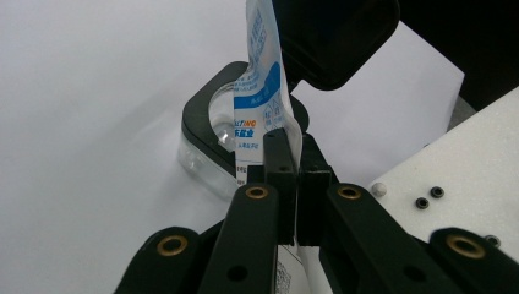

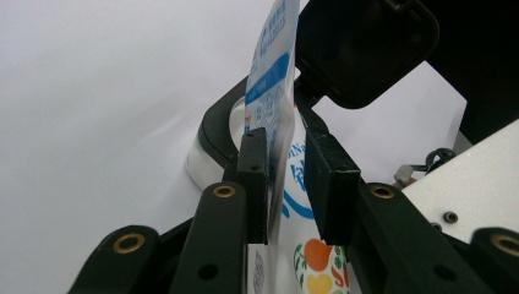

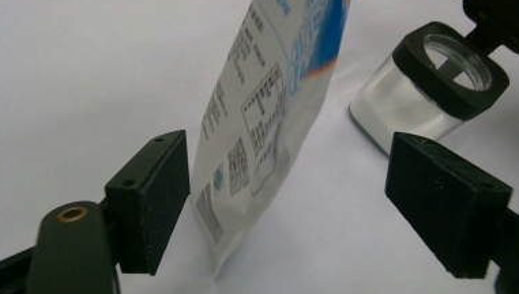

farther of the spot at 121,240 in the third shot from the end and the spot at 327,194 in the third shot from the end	spot at 121,240 in the third shot from the end
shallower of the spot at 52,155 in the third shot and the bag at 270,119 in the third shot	bag at 270,119 in the third shot
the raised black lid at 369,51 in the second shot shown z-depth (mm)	159
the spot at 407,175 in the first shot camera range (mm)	107
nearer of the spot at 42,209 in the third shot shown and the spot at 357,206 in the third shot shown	spot at 42,209 in the third shot shown
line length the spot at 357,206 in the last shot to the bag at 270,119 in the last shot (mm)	146
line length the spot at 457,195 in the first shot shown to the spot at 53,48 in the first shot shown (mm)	312
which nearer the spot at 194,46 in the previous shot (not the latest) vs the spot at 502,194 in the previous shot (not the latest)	spot at 502,194 in the previous shot (not the latest)
